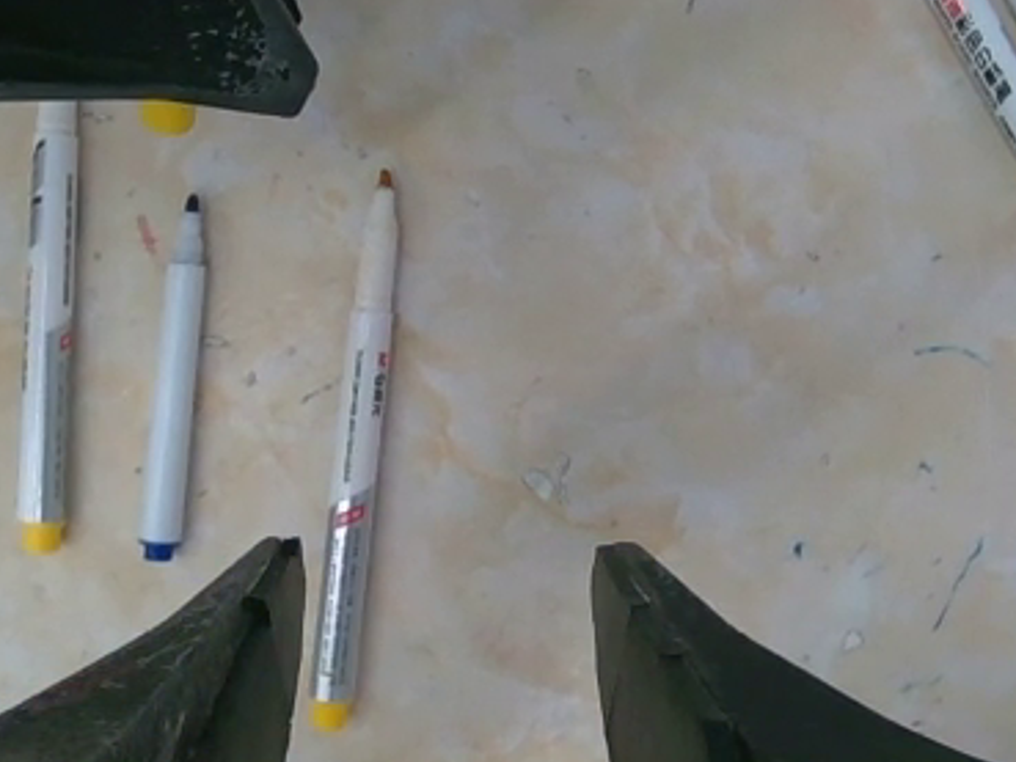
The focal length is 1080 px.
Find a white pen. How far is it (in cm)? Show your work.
Position in the image: (183, 312)
Edges: (159, 560), (189, 198)
Size in the image = √((189 − 159)² + (560 − 198)²) = 363 px
Actual size ≈ 8.6 cm
Distance from the camera = focal length × actual size ÷ size in the image = 1080 × 8.6 ÷ 363 = 25.6 cm
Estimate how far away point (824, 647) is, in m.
0.26
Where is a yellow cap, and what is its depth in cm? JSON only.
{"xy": [42, 537], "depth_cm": 25.7}
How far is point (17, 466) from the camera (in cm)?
26.5
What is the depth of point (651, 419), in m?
0.26
